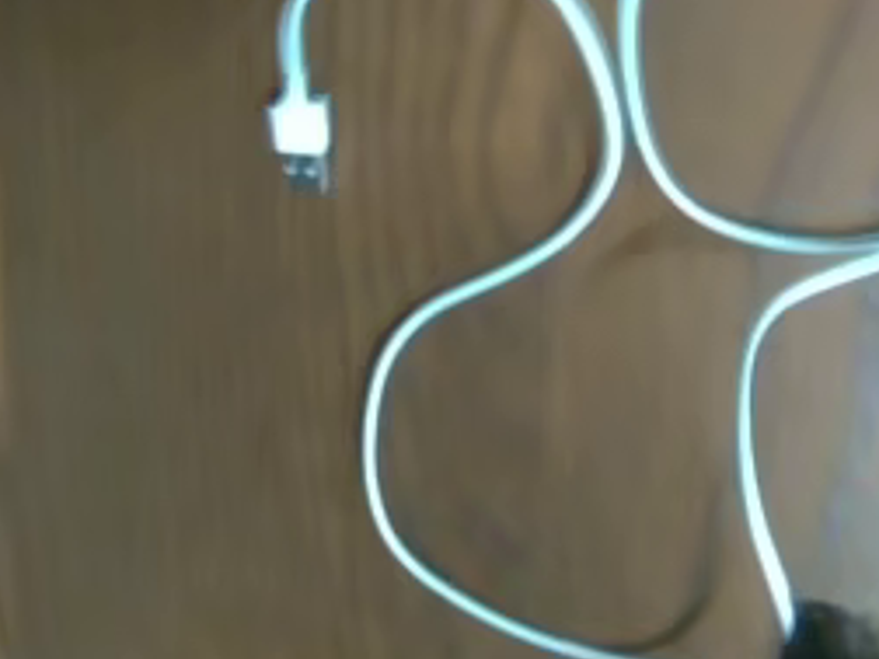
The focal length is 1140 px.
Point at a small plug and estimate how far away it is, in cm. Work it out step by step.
Pixel: (294, 113)
Endpoints: (299, 88), (299, 186)
Span in the image = 186 - 88 = 98 px
Actual span ≈ 2.7 cm
Depth = focal length · actual span / span in the image = 1140 · 2.7 / 98 = 31.4 cm
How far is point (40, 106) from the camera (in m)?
0.352
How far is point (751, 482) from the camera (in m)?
0.294
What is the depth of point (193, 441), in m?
0.359
